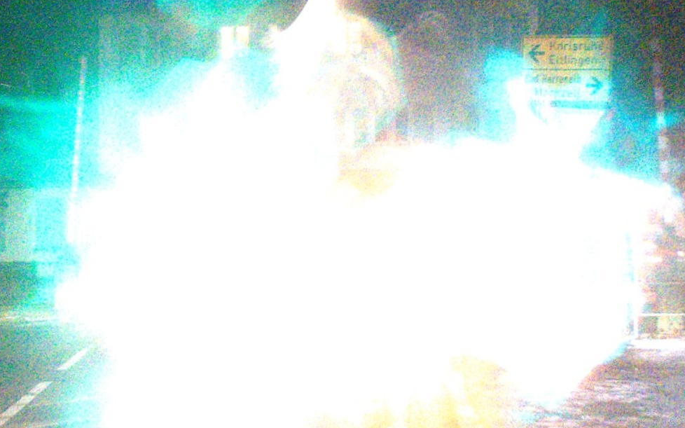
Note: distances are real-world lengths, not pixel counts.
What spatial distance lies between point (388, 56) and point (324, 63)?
7.63ft

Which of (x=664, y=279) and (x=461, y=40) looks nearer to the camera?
(x=664, y=279)

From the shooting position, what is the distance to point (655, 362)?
13489 millimetres

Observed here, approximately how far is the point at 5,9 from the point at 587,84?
53.0 metres

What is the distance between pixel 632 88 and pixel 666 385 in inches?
351

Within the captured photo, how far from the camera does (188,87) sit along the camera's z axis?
138ft

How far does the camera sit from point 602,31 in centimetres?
1884

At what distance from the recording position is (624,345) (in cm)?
1676

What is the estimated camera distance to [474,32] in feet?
135

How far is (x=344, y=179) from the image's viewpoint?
4135 cm

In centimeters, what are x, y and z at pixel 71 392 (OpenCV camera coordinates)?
(-285, 178, 1170)

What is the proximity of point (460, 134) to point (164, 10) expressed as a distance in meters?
11.8

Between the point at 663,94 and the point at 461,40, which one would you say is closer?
the point at 663,94

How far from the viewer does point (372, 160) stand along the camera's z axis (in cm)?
4123

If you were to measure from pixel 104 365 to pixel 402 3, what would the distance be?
28.9 meters

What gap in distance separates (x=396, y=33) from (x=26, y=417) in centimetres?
3293

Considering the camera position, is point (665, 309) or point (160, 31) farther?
point (160, 31)

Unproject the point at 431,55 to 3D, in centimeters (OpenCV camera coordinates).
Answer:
(321, -545, 4132)

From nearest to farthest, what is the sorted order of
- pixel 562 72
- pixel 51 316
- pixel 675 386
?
pixel 675 386 < pixel 562 72 < pixel 51 316

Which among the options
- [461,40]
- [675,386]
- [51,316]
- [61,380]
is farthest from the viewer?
[461,40]

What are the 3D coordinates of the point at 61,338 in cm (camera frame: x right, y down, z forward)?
(-411, 173, 1627)

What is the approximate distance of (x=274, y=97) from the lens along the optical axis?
137 ft

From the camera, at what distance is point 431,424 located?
31.8ft
